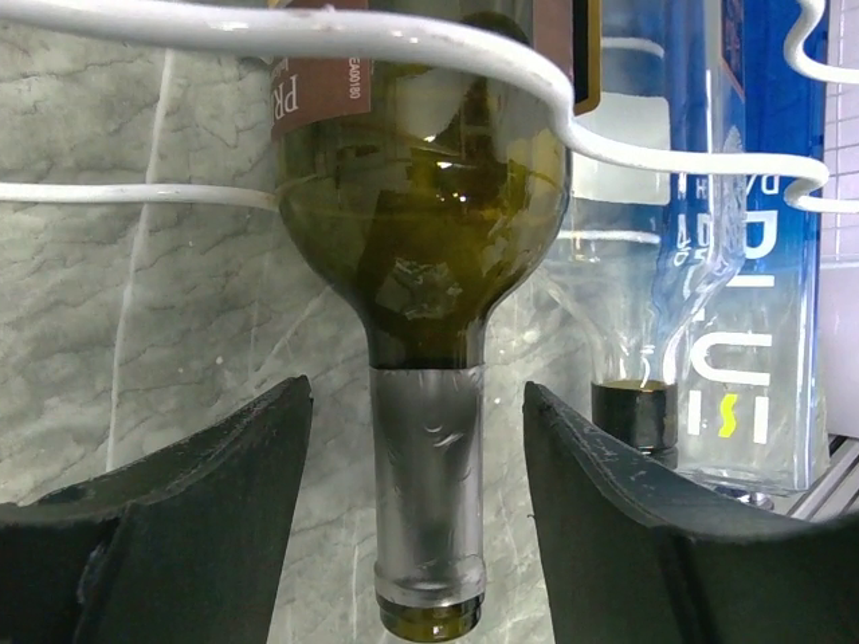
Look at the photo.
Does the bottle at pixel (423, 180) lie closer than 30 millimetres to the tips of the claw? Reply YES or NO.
NO
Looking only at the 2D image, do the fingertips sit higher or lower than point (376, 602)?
higher
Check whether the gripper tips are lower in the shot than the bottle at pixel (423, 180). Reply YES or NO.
YES
